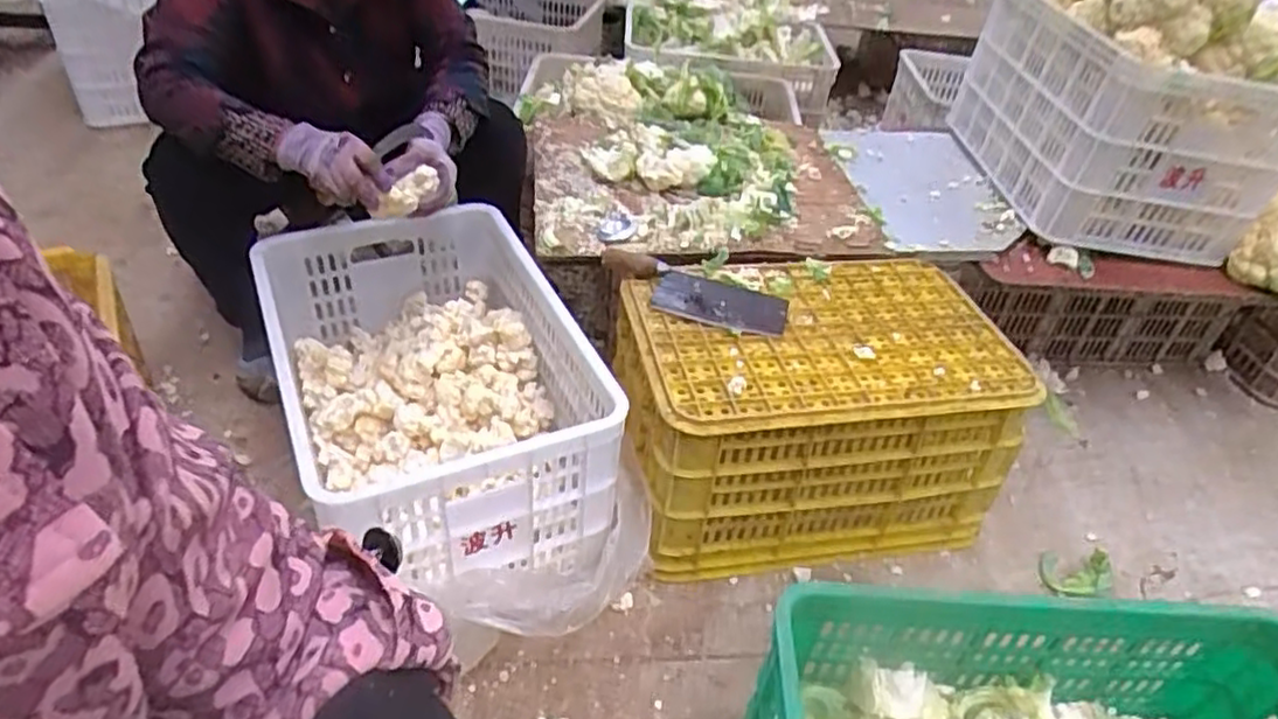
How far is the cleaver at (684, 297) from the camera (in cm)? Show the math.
Edge pixels: (604, 265), (786, 324)
Real span ≈ 26.5 cm
Span in the image = √((786 − 604)² + (324 − 265)²) = 191 px
Focal length ≈ 790 px
Distance from the camera = focal length × real span ÷ span in the image = 790 × 26.5 ÷ 191 = 109.6 cm
